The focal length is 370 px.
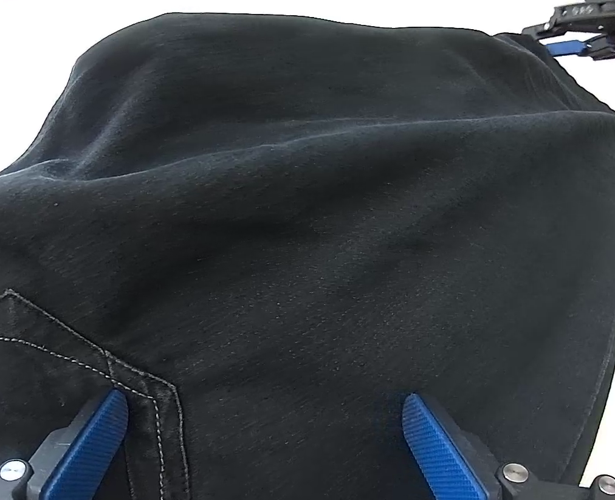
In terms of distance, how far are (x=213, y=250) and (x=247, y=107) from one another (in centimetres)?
6.1

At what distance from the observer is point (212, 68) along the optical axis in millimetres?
132

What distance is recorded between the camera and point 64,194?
97 mm

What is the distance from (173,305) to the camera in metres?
0.105

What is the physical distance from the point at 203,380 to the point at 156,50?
125mm

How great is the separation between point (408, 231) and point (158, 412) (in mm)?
100

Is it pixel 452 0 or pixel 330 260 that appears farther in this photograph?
pixel 452 0

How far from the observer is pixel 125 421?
0.291 ft

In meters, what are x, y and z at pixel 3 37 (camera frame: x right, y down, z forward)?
(-0.336, -0.267, 0.275)

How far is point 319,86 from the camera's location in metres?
0.147

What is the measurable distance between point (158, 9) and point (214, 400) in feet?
1.224

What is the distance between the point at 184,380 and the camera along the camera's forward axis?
98 millimetres

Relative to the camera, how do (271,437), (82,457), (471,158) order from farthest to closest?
(471,158)
(271,437)
(82,457)

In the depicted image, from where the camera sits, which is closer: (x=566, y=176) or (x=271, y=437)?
(x=271, y=437)

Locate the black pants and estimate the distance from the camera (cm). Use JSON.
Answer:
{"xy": [275, 240], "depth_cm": 11.8}

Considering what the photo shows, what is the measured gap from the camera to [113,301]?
0.321ft

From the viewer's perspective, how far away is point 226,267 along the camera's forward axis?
0.370 feet

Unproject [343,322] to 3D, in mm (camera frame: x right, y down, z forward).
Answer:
(11, 22, 113)
